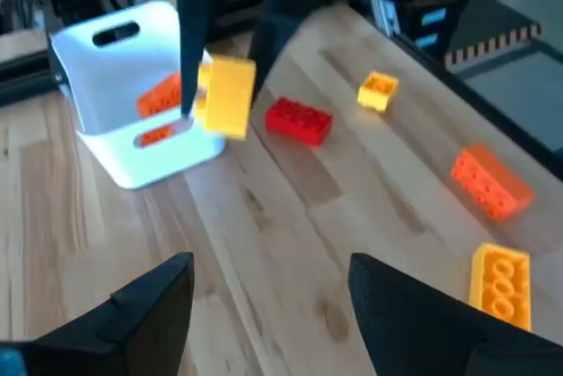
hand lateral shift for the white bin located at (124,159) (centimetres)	12.0 to the left
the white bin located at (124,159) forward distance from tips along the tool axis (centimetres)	23.1
